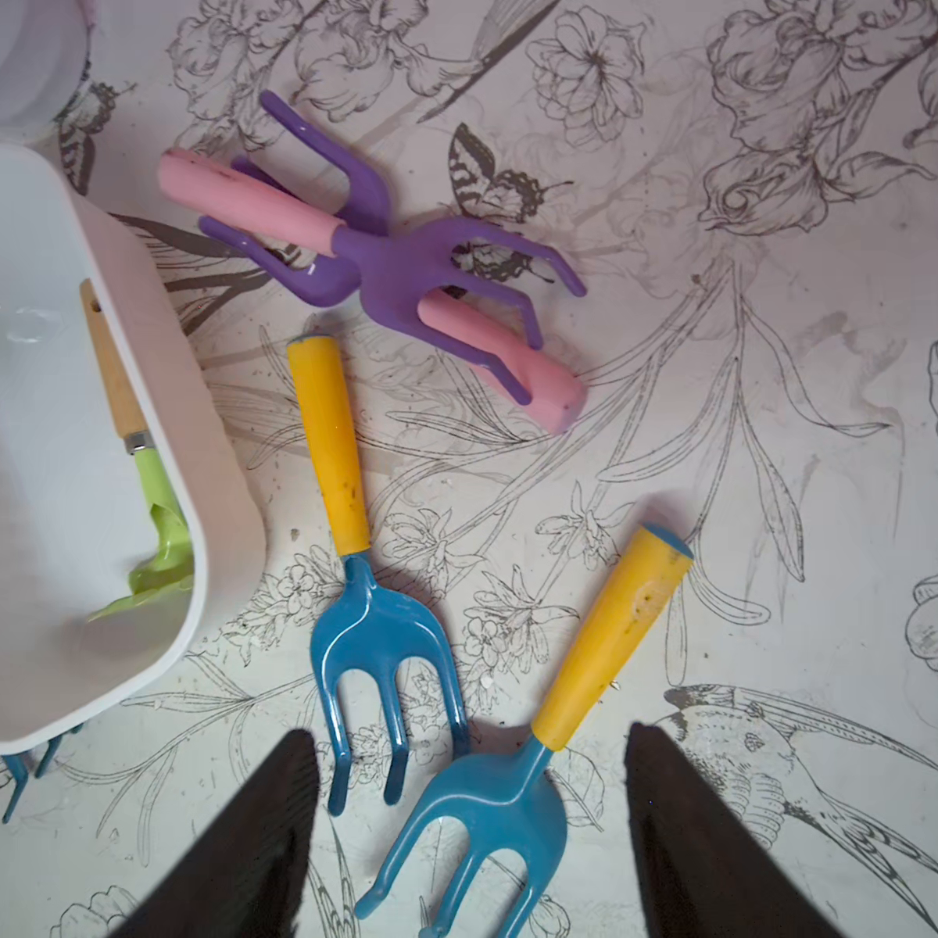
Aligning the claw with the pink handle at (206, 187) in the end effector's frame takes 13 cm to the left and 8 cm up.
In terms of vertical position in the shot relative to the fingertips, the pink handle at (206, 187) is further up.
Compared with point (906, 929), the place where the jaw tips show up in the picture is higher.
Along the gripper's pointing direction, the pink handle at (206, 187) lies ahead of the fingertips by 22 cm.
